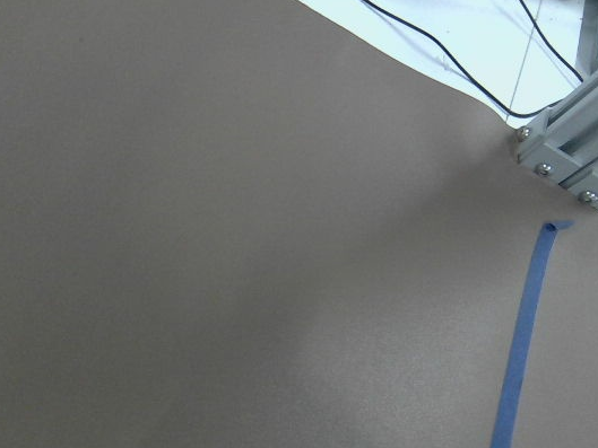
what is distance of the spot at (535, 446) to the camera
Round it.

26 cm.

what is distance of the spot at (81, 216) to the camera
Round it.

23 cm.

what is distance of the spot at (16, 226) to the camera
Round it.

22 cm.

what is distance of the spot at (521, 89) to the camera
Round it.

55 cm.

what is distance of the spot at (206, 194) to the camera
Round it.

26 cm.

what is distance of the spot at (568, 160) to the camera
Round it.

32 cm.

